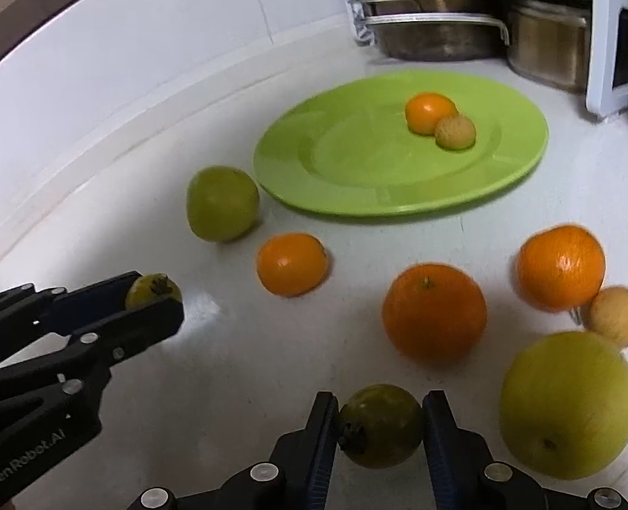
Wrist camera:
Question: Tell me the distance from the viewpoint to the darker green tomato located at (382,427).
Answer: 10.0 cm.

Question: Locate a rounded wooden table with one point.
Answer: Not in view.

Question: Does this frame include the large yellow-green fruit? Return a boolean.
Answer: True

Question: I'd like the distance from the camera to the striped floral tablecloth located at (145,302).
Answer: No striped floral tablecloth in this image.

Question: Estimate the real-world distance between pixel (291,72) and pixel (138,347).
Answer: 47.6 cm.

